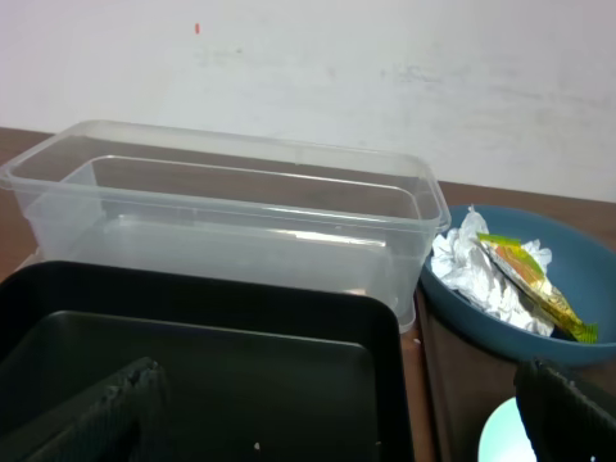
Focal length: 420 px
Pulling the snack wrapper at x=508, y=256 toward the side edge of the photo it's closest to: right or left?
right
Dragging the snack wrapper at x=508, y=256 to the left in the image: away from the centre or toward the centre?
toward the centre
